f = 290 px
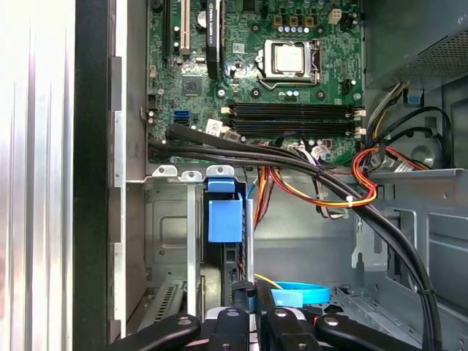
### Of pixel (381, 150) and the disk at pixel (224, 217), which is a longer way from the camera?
Pixel (381, 150)

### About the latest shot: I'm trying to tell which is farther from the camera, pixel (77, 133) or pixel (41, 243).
Pixel (41, 243)

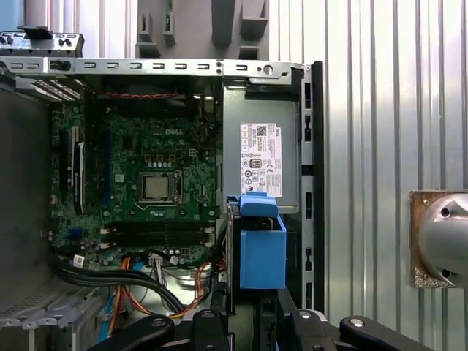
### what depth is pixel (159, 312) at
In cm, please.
Roughly 44.5 centimeters

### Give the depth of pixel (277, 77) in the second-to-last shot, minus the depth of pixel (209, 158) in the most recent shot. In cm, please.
-11.3 centimeters

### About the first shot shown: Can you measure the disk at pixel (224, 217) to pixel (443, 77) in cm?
Roughly 30.2 centimeters

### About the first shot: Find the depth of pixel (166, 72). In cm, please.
Roughly 32.1 centimeters

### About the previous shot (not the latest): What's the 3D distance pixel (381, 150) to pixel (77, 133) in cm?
Roughly 27.4 centimeters

